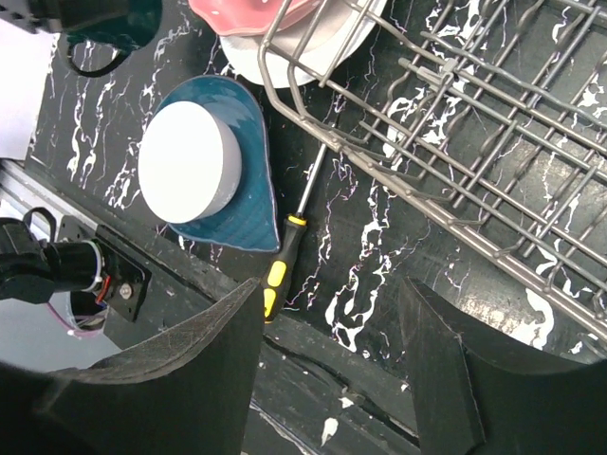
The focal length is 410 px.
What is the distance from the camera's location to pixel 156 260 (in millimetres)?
511

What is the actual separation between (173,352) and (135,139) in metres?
0.498

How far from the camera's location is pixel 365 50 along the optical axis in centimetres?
34.9

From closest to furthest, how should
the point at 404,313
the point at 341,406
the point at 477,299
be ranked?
1. the point at 404,313
2. the point at 477,299
3. the point at 341,406

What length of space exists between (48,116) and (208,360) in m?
0.689

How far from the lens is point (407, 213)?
0.327 meters

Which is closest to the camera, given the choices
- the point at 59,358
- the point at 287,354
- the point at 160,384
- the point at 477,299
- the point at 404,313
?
the point at 160,384

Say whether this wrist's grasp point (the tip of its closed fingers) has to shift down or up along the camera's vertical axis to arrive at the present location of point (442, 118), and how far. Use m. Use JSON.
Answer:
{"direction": "up", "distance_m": 0.105}

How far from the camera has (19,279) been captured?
446 mm

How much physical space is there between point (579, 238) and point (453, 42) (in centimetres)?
17.1

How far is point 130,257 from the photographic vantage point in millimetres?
531

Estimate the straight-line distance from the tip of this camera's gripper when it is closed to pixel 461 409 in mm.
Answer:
76

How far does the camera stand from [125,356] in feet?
0.267

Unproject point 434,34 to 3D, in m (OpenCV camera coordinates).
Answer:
(0.103, -0.151, 0.314)

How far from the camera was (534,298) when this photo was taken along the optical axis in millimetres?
273

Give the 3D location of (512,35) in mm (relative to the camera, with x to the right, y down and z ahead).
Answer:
(150, -138, 283)

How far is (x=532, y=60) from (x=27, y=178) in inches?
28.39

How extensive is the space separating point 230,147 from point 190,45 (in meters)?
0.179

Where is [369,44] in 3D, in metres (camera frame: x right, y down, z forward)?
(0.057, -0.156, 0.347)

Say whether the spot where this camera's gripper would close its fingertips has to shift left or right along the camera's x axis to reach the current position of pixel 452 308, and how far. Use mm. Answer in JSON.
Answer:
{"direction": "right", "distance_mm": 29}

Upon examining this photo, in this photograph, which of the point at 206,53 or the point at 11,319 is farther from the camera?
the point at 11,319

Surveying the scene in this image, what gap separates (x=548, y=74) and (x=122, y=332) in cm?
53.1

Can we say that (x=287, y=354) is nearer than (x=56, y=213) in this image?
Yes

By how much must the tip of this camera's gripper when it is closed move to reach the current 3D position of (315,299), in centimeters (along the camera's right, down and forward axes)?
(0.1, 4.5, 22.6)

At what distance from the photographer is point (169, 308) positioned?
49.1 centimetres

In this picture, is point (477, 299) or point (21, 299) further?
point (21, 299)

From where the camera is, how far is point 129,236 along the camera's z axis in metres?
0.535
